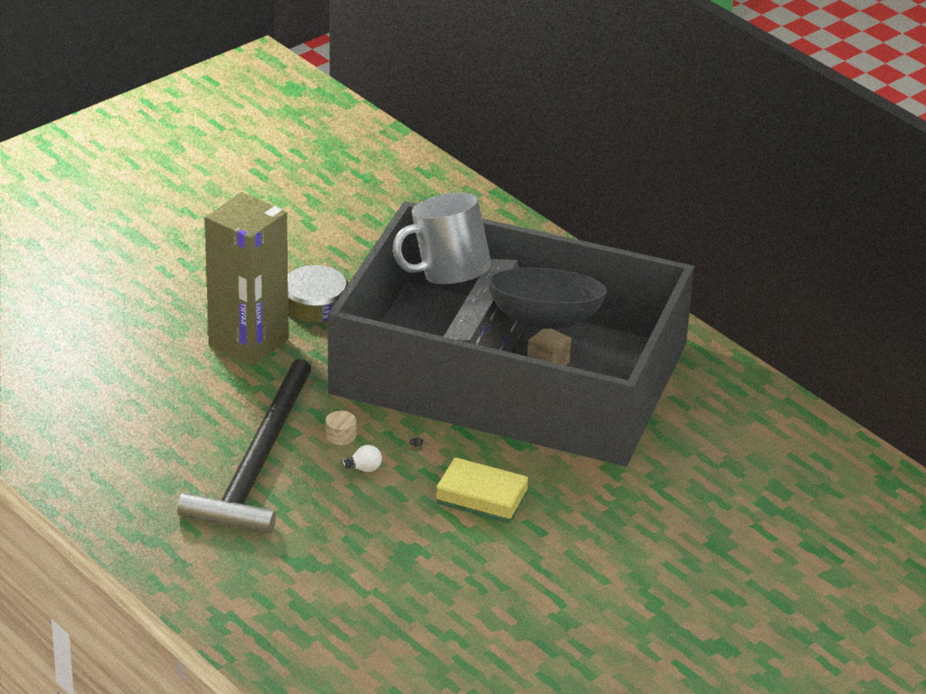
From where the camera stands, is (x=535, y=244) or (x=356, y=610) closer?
(x=356, y=610)

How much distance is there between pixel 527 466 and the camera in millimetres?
3272

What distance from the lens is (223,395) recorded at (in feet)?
11.03

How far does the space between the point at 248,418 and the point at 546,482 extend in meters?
0.37

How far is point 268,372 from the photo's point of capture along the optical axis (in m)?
3.40

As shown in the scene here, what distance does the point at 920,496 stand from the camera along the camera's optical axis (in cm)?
325.0

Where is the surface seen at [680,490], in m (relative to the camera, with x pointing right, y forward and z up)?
(0.255, 3.247, -0.168)

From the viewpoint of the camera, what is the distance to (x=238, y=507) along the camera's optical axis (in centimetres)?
315.7

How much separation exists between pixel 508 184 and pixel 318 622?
1076mm

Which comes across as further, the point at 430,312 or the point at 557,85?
the point at 557,85

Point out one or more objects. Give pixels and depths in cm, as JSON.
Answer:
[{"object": "cube", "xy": [550, 347], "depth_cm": 339.2}, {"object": "sponge", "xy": [481, 490], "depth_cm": 319.4}]

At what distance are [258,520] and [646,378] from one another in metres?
0.49

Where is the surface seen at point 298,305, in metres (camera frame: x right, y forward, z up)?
(-0.206, 3.470, 0.052)

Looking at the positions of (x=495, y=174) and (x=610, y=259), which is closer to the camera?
(x=610, y=259)

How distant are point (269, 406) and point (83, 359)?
259 mm

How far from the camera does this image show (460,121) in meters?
3.98

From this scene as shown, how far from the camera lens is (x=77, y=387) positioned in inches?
132.55

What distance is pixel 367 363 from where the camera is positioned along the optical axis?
3.32 m
